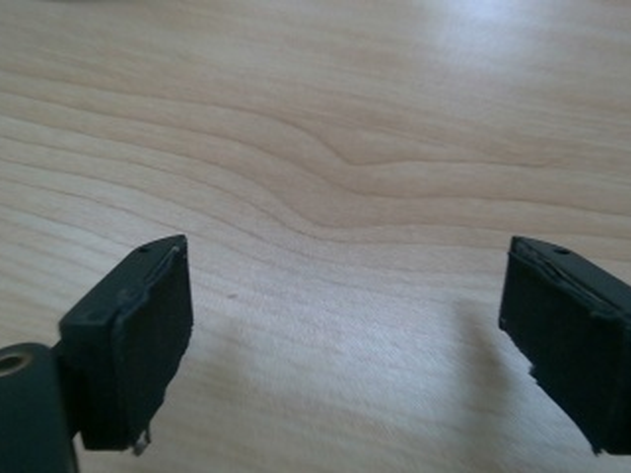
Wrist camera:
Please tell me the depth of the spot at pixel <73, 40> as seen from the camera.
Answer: 7.0 inches.
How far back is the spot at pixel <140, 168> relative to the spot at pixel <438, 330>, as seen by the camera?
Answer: 1.2 inches.
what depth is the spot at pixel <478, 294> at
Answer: 4.7 inches.
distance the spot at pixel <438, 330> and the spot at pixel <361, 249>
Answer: 1.2 inches.
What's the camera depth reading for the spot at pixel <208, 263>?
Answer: 5.0 inches.
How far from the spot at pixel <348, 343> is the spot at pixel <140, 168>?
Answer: 3.6 inches.
